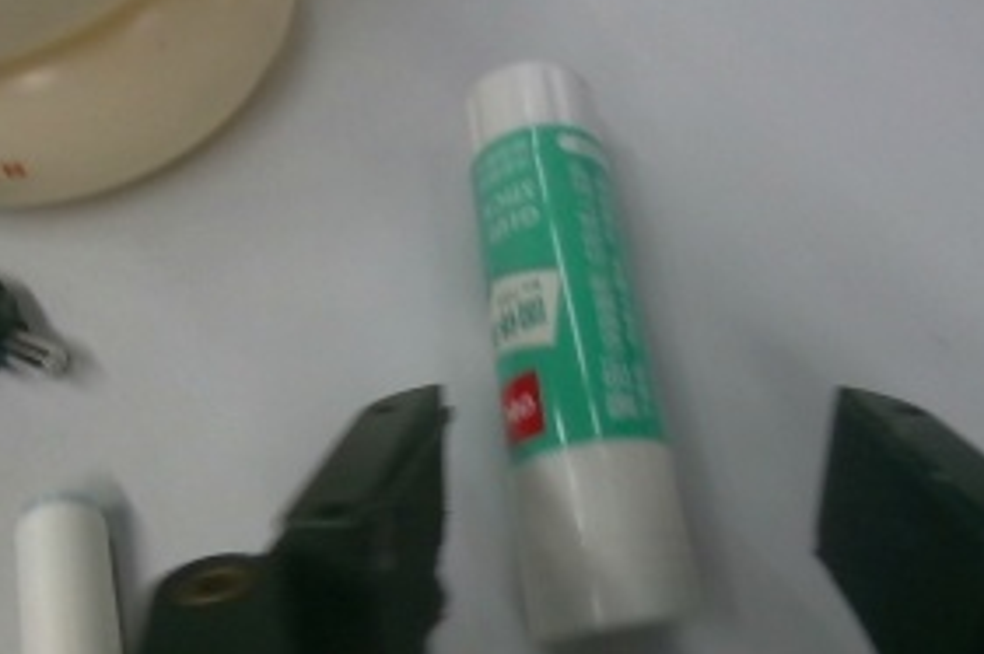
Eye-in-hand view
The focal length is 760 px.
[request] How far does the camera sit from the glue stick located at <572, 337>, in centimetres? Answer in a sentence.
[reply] The range from the camera to the glue stick located at <572, 337> is 11.5 centimetres.
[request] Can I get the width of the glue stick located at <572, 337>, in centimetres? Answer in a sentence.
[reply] Measured across, the glue stick located at <572, 337> comes to 2.4 centimetres.
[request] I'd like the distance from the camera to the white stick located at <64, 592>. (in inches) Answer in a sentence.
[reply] Relative to the camera, the white stick located at <64, 592> sits at a depth of 4.6 inches.
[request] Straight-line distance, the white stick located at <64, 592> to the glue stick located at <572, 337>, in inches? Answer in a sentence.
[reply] The real-world distance between the white stick located at <64, 592> and the glue stick located at <572, 337> is approximately 3.5 inches.
